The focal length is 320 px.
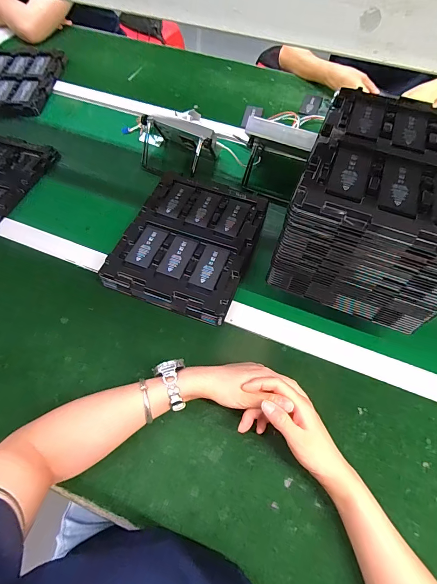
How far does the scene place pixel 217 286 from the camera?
20.46 inches

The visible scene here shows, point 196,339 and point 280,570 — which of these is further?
point 196,339

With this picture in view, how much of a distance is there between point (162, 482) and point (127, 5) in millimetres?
491

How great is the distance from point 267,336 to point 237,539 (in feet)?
0.88

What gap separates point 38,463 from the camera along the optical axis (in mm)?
362

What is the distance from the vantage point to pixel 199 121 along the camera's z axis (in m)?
0.78

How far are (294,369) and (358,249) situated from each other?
20.9 centimetres

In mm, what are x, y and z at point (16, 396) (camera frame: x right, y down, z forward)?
(-303, 156, 483)

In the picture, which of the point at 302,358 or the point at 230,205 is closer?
the point at 302,358

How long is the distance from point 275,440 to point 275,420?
3.13 inches

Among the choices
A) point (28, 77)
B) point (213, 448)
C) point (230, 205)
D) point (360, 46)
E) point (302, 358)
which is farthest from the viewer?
point (28, 77)

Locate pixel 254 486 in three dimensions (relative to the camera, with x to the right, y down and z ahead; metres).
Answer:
(0.046, 0.248, 0.418)

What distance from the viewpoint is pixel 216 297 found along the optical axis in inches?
19.99

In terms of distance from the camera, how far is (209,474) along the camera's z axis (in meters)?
0.42

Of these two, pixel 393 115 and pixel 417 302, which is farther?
pixel 393 115

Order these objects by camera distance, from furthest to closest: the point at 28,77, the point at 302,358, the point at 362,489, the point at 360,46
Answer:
the point at 28,77 → the point at 302,358 → the point at 362,489 → the point at 360,46

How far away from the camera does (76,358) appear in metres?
0.49

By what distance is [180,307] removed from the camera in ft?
1.68

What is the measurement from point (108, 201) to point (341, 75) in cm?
66.8

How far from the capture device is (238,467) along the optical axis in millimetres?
427

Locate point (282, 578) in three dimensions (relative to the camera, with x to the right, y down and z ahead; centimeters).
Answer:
(7.3, 32.5, 37.5)

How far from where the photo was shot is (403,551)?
13.57 inches

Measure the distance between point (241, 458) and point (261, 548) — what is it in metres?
0.10
